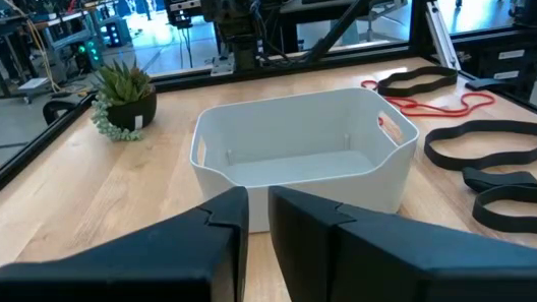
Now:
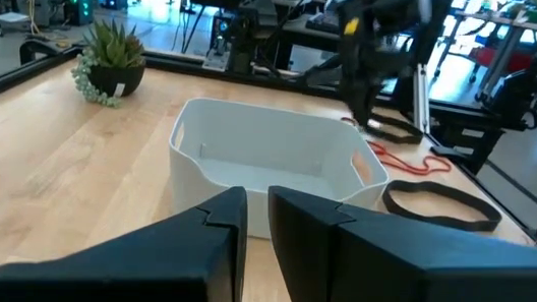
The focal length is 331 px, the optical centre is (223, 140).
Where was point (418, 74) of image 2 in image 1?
[430, 13]
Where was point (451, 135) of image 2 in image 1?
[487, 64]
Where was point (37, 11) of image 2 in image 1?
[53, 71]
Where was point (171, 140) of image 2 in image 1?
[192, 158]
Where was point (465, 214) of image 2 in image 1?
[524, 143]
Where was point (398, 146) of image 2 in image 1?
[430, 94]
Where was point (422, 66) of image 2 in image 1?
[432, 3]
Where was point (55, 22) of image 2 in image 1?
[72, 75]
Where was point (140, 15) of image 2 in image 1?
[145, 43]
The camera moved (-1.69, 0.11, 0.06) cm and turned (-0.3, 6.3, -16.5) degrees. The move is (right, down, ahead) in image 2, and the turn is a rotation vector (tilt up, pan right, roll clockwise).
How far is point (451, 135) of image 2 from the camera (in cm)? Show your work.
Match in image 1: (487, 64)
Lens distortion: small
Corrected for the turn = (487, 64) rotated by (0.3, -6.3, 16.5) degrees = (442, 135)
Disparity in x = 442 - 451 = -9 px, too small to triangulate
Depth by eye ~ 74.2 cm
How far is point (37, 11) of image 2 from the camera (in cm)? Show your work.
Match in image 1: (53, 71)
Lens distortion: small
Corrected for the turn = (53, 71) rotated by (0.3, -6.3, 16.5) degrees = (34, 11)
Disparity in x = 34 - 37 = -3 px, too small to triangulate
Depth by eye ~ 390.7 cm
